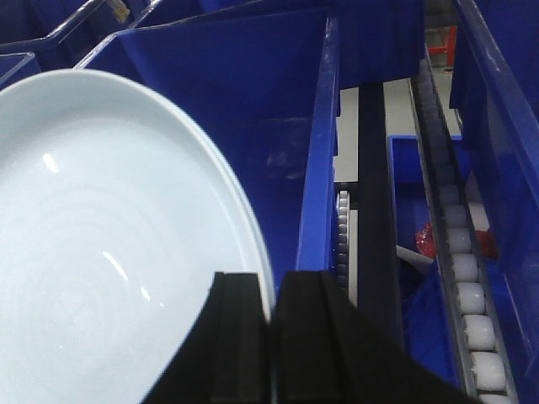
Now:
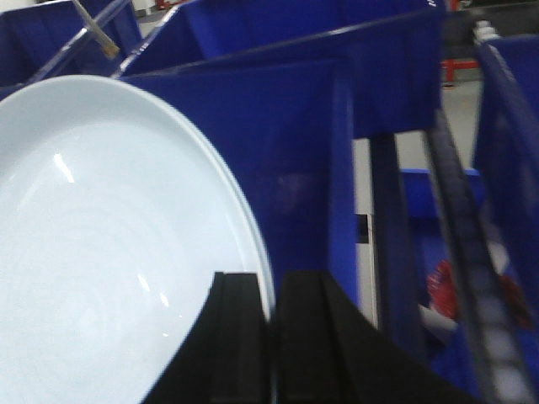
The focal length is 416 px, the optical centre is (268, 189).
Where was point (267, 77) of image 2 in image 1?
[264, 24]
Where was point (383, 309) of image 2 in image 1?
[363, 216]
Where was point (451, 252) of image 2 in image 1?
[427, 178]
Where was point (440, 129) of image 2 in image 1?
[426, 79]
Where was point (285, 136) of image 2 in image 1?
[280, 83]
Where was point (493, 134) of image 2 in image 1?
[464, 70]
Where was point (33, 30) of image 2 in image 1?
[44, 0]
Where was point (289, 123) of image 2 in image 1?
[284, 69]
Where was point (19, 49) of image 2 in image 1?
[31, 17]
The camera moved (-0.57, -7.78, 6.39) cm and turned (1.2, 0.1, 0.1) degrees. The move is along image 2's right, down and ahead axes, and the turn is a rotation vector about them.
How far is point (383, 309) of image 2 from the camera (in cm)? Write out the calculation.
Match in image 1: (363, 216)
Lens distortion: small
With the camera's turn undone = (363, 216) rotated by (-1.2, -0.1, -0.1) degrees = (362, 225)
Parallax in y = 225 - 309 = -84 px
Pixels from centre = 225 - 189 = 36 px
Depth = (focal length * move down - pixels from centre * move ahead) / parallax = (416 * (-7.78) - 36 * 6.39) / (-84) = (-3236.48 - 230.04) / (-84) = -3466.52 / (-84) = 41.3 cm
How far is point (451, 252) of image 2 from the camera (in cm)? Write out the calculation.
Match in image 1: (427, 178)
Lens distortion: small
With the camera's turn undone = (427, 178) rotated by (-1.2, -0.1, -0.1) degrees = (426, 186)
Parallax in y = 186 - 252 = -66 px
Pixels from centre = 186 - 189 = -3 px
Depth = (focal length * move down - pixels from centre * move ahead) / parallax = (416 * (-7.78) - (-3) * 6.39) / (-66) = (-3236.48 - (-19.17)) / (-66) = -3217.31 / (-66) = 48.7 cm
